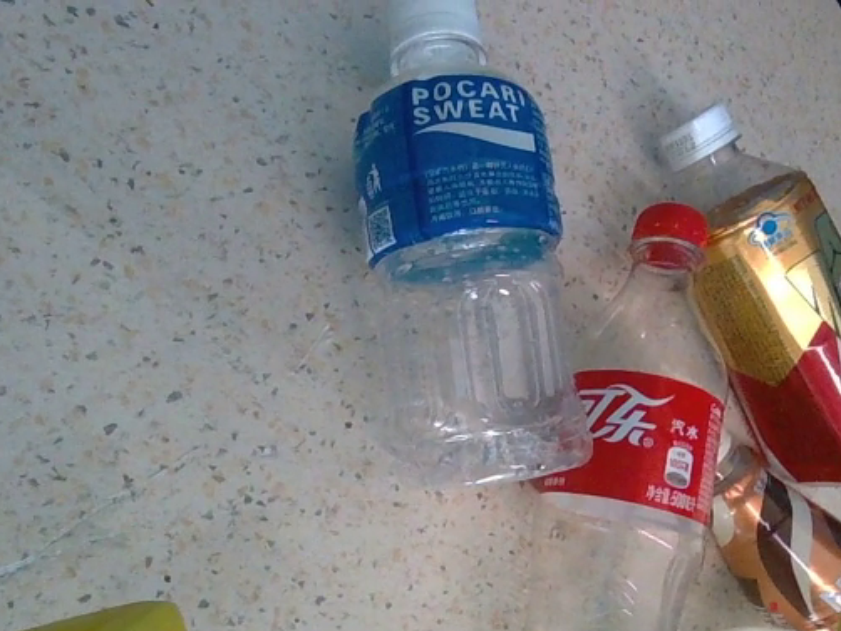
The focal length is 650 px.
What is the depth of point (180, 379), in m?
0.191
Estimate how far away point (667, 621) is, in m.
0.222
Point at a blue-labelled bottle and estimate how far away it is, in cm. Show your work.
Pixel: (453, 158)
Opposite edges: (368, 251), (561, 227)
Apparent span = sqrt((561 - 368)^2 + (251 - 227)^2) = 194 px
Actual span ≈ 5.9 cm
Depth = focal length * actual span / apparent span = 650 * 5.9 / 194 = 19.8 cm
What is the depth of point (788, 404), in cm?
29.8
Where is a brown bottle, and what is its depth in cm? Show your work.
Pixel: (803, 568)
Opposite edges: (752, 602), (835, 519)
Apparent span = sqrt((835 - 752)^2 + (602 - 519)^2) = 117 px
Actual span ≈ 5.2 cm
Depth = focal length * actual span / apparent span = 650 * 5.2 / 117 = 28.9 cm
